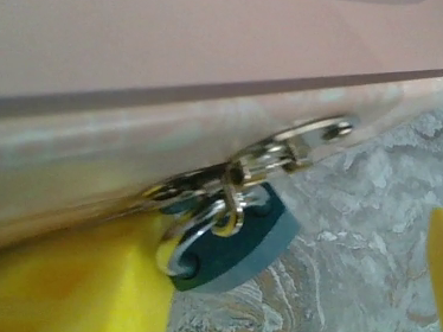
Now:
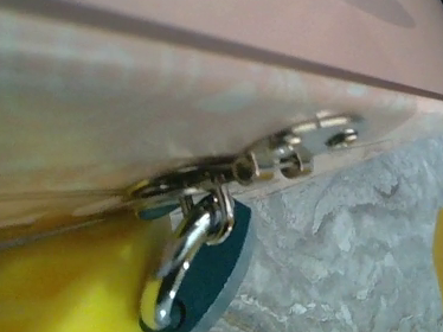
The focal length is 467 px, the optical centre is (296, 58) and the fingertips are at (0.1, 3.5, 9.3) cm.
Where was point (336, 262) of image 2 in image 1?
[370, 197]
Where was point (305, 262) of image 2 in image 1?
[335, 195]
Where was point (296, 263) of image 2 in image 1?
[326, 196]
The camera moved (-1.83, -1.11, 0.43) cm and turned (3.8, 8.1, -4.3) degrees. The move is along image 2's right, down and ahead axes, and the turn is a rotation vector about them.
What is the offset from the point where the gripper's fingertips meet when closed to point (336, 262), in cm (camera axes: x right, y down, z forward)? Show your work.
Same point in image 1: (370, 197)
Lens distortion: small
Without the rotation = (370, 197) rotated by (-3.8, -8.1, 4.3) degrees = (292, 233)
Disparity in x = 292 - 336 = -44 px
Pixels from centre = 292 - 296 = -4 px
Depth = (focal length · move right - pixels from centre · move ahead) / disparity = (467 · (-1.83) - (-4) · 0.43) / (-44) = (-854.61 - (-1.72)) / (-44) = -852.89 / (-44) = 19.4 cm
Right of the camera = (x - centre x) · depth / focal length = (336 - 296) · 19.4 / 467 = 1.7 cm
Down from the camera = (y - centre y) · depth / focal length = (262 - 58) · 19.4 / 467 = 8.5 cm
From the fingertips = (right, down, depth) - fingertips = (1.7, 8.5, 19.4) - (0.1, 3.5, 9.3) = (1.6, 5.0, 10.1) cm
Between the fingers? no
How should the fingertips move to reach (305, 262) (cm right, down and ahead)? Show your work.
Same point in image 1: (335, 195)
Lens distortion: small
Without the rotation = (335, 195) rotated by (-3.8, -8.1, 4.3) degrees = (257, 229)
Disparity in x = 257 - 305 = -48 px
Pixels from centre = 257 - 296 = -39 px
Depth = (focal length · move right - pixels from centre · move ahead) / disparity = (467 · (-1.83) - (-39) · 0.43) / (-48) = (-854.61 - (-16.77)) / (-48) = -837.84 / (-48) = 17.5 cm
Right of the camera = (x - centre x) · depth / focal length = (305 - 296) · 17.5 / 467 = 0.3 cm
Down from the camera = (y - centre y) · depth / focal length = (262 - 58) · 17.5 / 467 = 7.6 cm
From the fingertips = (right, down, depth) - fingertips = (0.3, 7.6, 17.5) - (0.1, 3.5, 9.3) = (0.2, 4.1, 8.2) cm
Between the fingers? no
